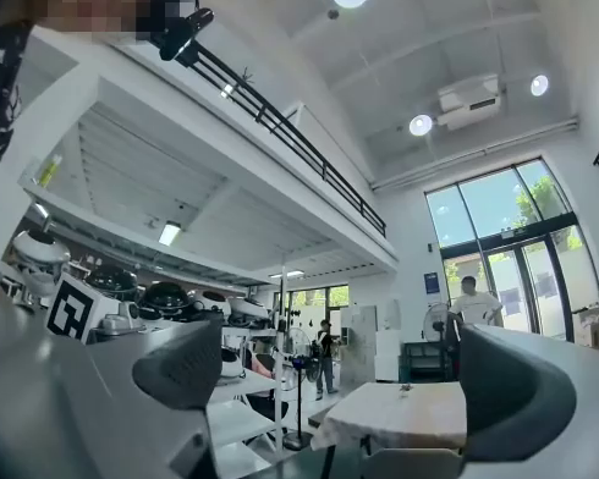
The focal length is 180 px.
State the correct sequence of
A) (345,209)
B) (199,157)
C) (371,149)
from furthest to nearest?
1. (371,149)
2. (345,209)
3. (199,157)

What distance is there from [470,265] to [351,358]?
11.621 feet

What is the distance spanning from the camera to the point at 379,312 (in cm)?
379.9

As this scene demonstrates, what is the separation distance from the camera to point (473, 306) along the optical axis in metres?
1.93

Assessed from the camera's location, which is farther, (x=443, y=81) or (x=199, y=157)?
(x=443, y=81)

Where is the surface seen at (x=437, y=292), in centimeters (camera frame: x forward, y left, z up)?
(329.2, -298.5, -121.1)

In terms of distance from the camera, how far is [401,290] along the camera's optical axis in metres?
3.87

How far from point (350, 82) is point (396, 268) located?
15.130 ft

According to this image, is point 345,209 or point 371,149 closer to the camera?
point 345,209

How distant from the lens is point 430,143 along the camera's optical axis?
149.81 inches

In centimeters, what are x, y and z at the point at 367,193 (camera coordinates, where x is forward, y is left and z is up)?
(476.3, -184.0, 127.9)

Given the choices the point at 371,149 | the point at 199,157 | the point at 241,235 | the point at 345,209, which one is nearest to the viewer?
the point at 199,157

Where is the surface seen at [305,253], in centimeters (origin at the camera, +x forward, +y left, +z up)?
(376.3, -10.7, -28.5)

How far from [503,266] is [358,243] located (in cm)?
353.3

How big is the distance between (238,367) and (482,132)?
6729 millimetres

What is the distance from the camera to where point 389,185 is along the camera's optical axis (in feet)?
15.59

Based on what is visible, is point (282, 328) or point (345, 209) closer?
point (282, 328)

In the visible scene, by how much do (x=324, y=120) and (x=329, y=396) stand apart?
599.8 cm

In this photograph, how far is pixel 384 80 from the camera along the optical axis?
312.9 cm

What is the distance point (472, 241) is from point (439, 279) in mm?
1278

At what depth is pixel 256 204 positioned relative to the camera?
2.57 meters

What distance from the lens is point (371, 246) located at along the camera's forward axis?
317.0cm

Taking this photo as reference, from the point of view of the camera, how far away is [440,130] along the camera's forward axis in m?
3.49
